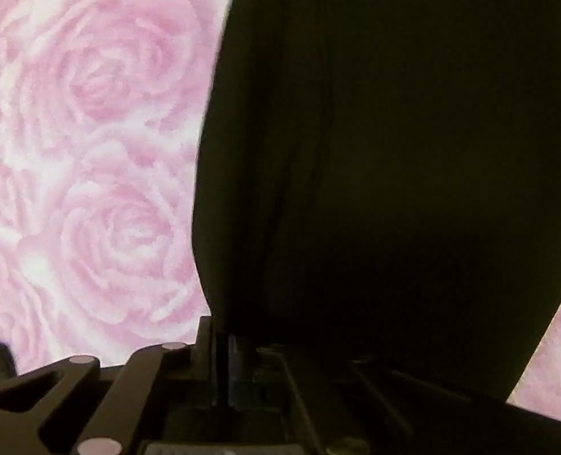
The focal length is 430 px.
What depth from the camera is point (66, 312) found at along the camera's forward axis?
0.786 ft

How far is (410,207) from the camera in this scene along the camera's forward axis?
16.6 cm

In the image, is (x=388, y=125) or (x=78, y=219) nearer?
(x=388, y=125)

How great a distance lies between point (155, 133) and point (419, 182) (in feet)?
0.423

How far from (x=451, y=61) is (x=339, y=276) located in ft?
0.325

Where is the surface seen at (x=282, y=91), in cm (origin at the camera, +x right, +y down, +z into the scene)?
(0.2, -5.6, 17.2)

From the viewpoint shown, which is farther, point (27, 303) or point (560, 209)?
point (27, 303)

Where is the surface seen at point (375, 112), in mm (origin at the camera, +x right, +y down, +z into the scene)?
(38, -45, 165)

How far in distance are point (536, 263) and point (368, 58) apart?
0.108m

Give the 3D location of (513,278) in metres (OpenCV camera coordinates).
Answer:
(0.097, 0.020, 0.159)

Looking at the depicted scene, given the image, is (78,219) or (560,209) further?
(78,219)

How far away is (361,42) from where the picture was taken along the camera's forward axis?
16.3cm

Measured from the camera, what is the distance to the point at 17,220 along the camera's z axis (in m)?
0.245

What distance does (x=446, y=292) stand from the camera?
16.6 centimetres

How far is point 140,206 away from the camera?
0.216m

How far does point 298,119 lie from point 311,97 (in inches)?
0.41

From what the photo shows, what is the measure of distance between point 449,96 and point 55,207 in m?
0.219

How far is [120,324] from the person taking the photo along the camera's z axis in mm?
227

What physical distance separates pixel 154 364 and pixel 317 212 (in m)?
0.099

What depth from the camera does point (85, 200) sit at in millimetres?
227

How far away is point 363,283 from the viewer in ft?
0.569
